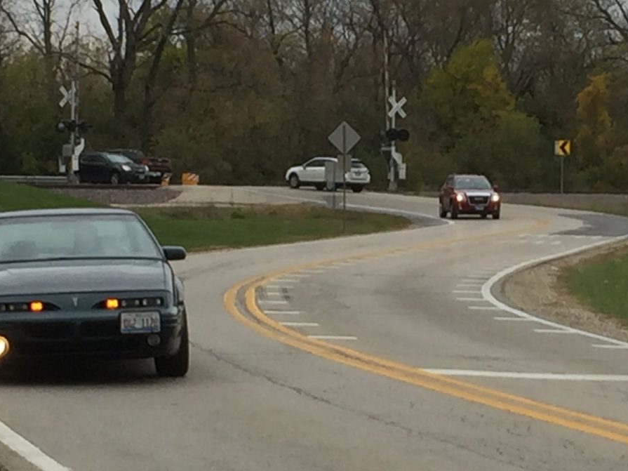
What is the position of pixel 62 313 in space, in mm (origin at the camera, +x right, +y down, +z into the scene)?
(-2040, 632, 14557)

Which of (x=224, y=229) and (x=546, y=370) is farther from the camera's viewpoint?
(x=224, y=229)

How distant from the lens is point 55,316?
14540 mm

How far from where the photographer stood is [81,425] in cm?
1264

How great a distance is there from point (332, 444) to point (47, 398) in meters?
3.36

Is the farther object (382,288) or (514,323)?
(382,288)

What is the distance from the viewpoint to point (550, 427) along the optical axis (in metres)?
12.3

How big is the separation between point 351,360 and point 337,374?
129 cm

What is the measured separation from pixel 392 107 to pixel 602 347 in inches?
1887

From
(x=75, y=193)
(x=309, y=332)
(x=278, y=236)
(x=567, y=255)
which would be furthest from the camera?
(x=75, y=193)

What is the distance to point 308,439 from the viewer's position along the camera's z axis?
11.9 metres

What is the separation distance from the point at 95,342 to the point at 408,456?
4.24m

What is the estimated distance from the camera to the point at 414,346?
61.7 ft

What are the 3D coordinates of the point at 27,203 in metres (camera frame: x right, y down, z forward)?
(-8.52, -0.96, 53.27)

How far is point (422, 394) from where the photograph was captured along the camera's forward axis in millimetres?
14349

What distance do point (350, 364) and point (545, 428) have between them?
464cm

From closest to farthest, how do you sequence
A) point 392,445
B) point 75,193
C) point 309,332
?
point 392,445 < point 309,332 < point 75,193

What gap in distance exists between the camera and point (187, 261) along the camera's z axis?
36168 millimetres

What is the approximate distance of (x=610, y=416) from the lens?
1294 cm

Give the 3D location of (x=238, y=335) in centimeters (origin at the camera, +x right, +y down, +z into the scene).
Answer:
(-84, 112, 1993)

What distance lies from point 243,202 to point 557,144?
19.6 m

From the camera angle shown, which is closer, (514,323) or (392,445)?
(392,445)

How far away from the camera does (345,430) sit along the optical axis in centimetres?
1232
